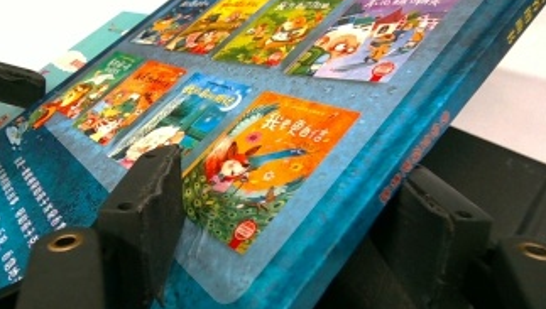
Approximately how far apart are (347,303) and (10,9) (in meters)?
0.451

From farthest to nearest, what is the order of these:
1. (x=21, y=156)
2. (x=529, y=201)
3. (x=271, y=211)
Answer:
(x=21, y=156)
(x=529, y=201)
(x=271, y=211)

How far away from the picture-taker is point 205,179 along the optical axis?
98 mm

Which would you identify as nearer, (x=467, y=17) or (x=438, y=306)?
(x=438, y=306)

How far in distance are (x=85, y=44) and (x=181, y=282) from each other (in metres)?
0.280

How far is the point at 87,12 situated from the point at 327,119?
33.8 cm

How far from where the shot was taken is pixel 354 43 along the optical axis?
12.0 cm

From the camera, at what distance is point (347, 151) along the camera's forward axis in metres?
0.087

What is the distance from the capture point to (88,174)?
0.434ft

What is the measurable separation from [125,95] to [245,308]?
135 millimetres

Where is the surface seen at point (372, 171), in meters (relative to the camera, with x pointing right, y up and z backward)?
(0.021, -0.004, -0.081)

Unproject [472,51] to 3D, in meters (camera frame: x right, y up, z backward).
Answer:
(0.049, 0.025, -0.095)

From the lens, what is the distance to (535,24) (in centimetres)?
23.5

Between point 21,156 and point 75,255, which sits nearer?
point 75,255

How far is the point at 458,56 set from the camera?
0.095 m

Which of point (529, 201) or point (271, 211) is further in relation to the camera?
point (529, 201)

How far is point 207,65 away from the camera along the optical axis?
0.163 meters

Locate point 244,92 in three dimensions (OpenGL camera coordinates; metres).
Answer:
(-0.010, 0.022, -0.129)

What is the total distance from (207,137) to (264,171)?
0.102 ft

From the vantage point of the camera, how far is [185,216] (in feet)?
0.301

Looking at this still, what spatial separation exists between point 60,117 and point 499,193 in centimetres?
20.0

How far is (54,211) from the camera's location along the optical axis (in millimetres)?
121

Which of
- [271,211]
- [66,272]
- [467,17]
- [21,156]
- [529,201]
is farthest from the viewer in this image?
[21,156]
